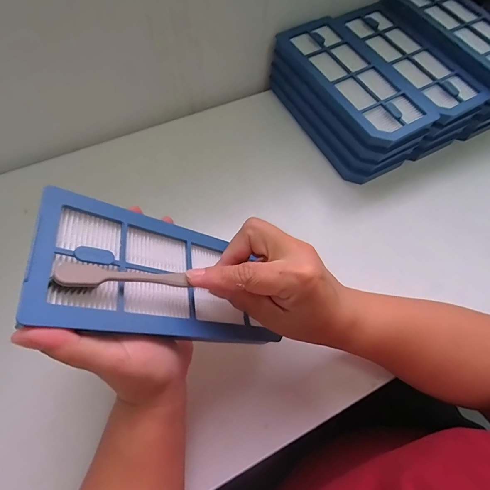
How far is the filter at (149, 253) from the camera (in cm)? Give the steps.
Edges: (16, 314), (281, 337)
Actual span ≈ 19.2 cm
Span in pixels = sqrt((281 - 16)^2 + (337 - 314)^2) = 266 px
Focal length ≈ 320 px
Depth = focal length * actual span / span in pixels = 320 * 19.2 / 266 = 23.1 cm
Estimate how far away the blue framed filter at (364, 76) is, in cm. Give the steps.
Edges: (291, 28), (415, 142)
Actual span ≈ 20.6 cm
Span in pixels = sqrt((415 - 291)^2 + (142 - 28)^2) = 168 px
Depth = focal length * actual span / span in pixels = 320 * 20.6 / 168 = 39.2 cm
